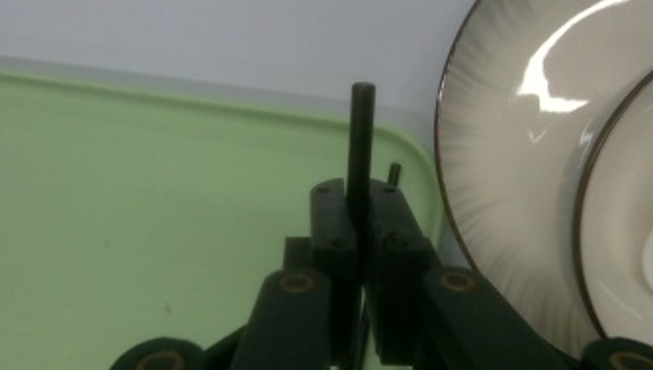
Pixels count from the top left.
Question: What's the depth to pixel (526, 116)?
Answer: ~17.4 centimeters

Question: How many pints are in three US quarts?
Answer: 6 pints

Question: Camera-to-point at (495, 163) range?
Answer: ~17.4 centimeters

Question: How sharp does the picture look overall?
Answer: Somewhat soft and grainy

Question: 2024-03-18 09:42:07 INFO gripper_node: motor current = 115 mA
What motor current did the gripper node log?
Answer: 115 mA

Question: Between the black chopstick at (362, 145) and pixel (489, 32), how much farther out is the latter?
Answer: ~7.5 centimeters

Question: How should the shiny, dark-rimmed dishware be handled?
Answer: Grip it gently by the rim and avoid knocking it against hard things.

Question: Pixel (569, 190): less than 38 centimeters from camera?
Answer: Yes

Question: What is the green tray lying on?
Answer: A pale, whitish surface

